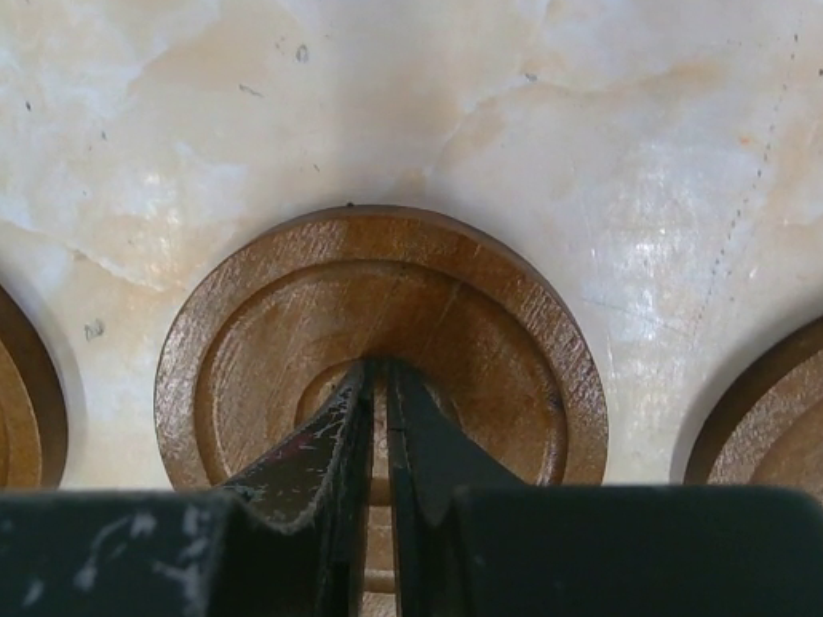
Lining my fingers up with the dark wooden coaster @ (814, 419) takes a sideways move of 3.8 in right.
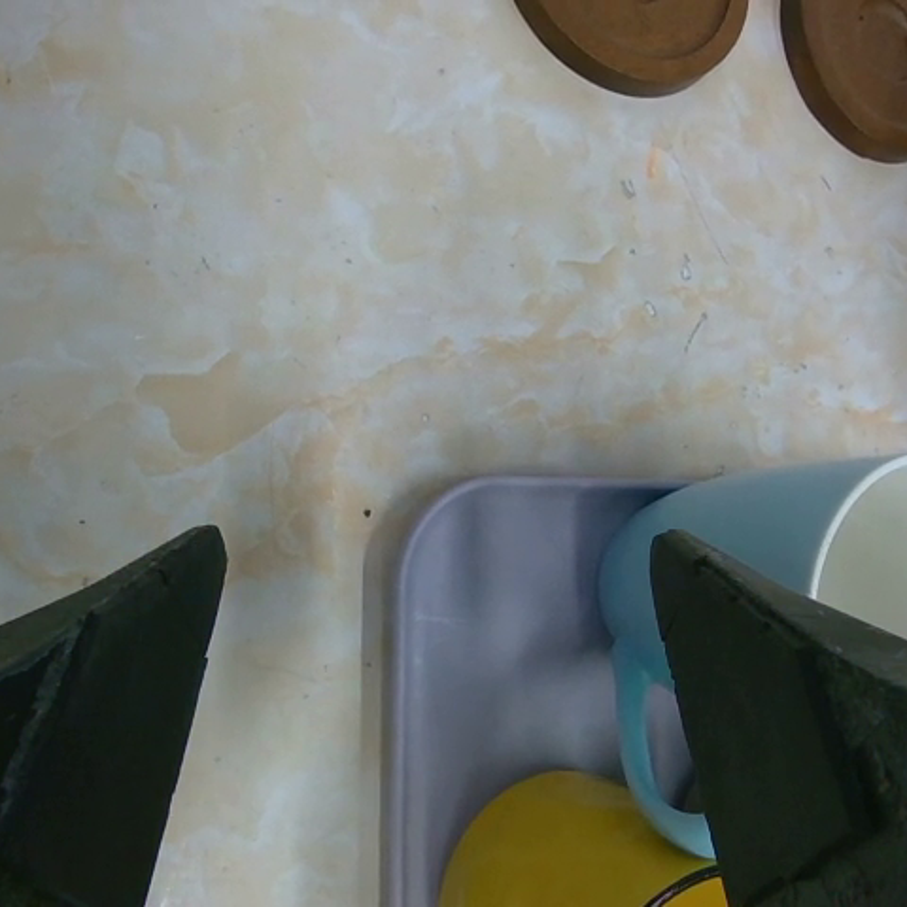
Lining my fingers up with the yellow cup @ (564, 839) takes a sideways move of 1.4 in right.
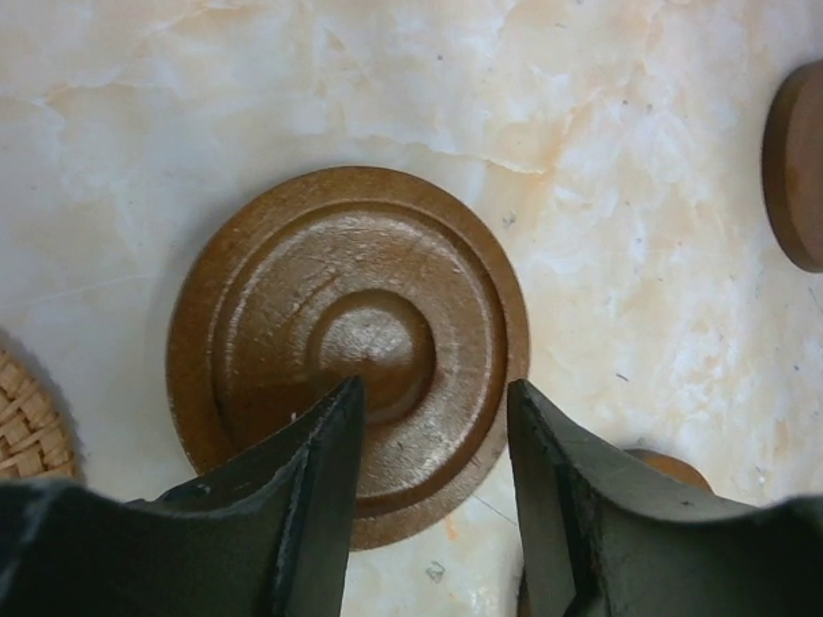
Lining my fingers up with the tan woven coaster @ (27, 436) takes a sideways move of 3.6 in left.
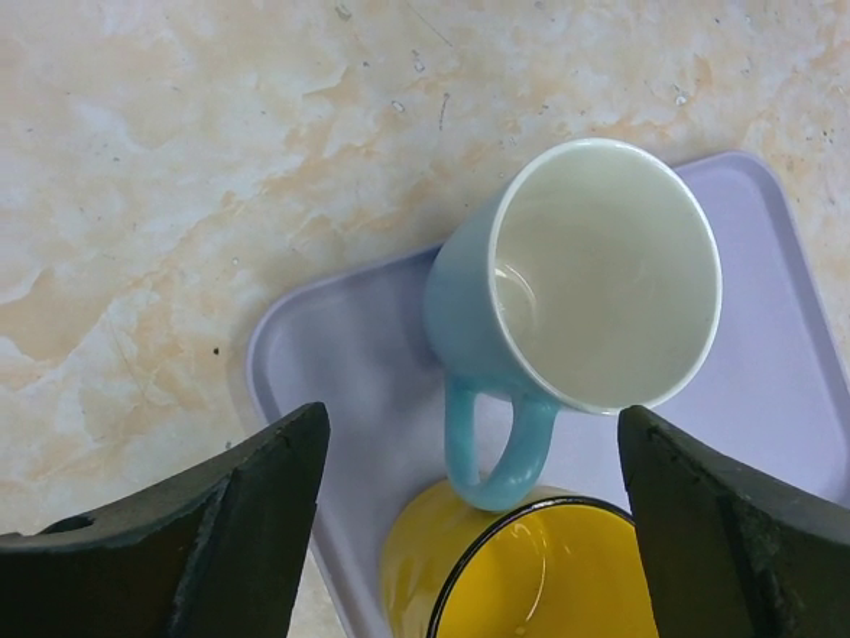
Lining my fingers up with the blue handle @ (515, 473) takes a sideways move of 0.5 in right.
